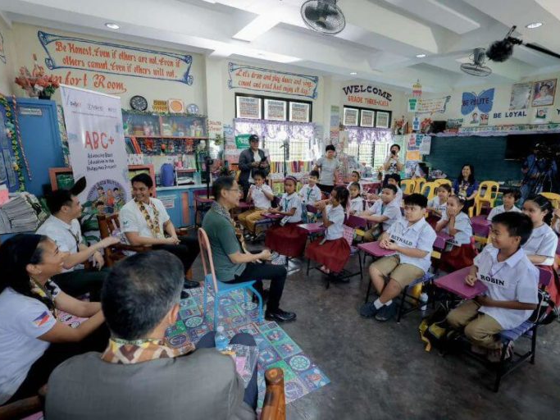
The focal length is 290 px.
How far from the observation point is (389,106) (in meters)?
9.59

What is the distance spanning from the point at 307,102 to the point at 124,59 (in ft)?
14.0

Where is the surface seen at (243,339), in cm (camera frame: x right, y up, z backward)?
(-19, -69, -157)

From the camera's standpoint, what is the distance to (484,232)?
12.2ft

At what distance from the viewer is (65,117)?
11.4 ft

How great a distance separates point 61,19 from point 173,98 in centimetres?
211

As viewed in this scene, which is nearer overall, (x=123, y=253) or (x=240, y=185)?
(x=123, y=253)

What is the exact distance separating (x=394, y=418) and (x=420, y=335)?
993 mm

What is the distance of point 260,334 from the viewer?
268 centimetres

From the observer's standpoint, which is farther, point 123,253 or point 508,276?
point 123,253

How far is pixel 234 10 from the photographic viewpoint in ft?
15.8

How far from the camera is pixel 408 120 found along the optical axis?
9.92m

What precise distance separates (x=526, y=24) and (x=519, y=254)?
13.4 ft

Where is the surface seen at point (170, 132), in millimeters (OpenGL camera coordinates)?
(-2185, 1561, -5966)

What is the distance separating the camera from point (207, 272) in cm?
290

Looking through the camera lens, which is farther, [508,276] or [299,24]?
[299,24]

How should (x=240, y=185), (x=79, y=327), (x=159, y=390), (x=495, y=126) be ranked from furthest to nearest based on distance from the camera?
(x=495, y=126) > (x=240, y=185) > (x=79, y=327) > (x=159, y=390)

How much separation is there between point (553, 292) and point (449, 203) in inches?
49.7

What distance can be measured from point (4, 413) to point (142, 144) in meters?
5.46

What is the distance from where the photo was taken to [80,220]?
3.71m

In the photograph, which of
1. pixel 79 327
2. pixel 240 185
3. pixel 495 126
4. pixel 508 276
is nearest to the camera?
pixel 79 327

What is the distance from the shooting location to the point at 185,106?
6.08 metres

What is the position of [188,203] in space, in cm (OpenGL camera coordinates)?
(-185, 14, -598)
